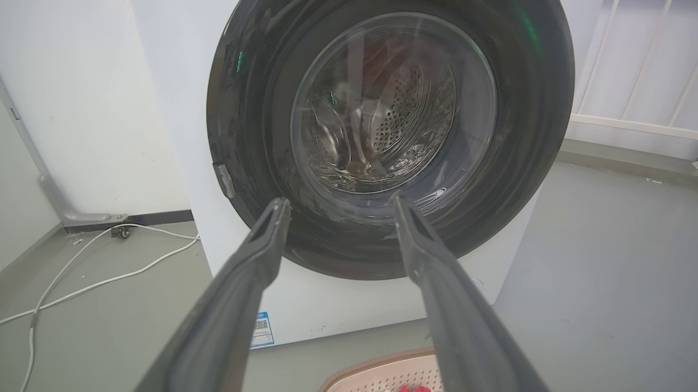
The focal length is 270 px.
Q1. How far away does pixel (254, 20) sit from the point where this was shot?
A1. 275 millimetres

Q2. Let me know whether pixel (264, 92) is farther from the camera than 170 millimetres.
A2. yes

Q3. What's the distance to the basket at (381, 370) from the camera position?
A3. 428 millimetres

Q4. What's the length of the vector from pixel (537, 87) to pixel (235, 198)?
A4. 432 millimetres

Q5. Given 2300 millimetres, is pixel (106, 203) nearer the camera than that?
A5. yes

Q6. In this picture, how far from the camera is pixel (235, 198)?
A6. 354 millimetres

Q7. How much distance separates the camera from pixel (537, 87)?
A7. 353 millimetres

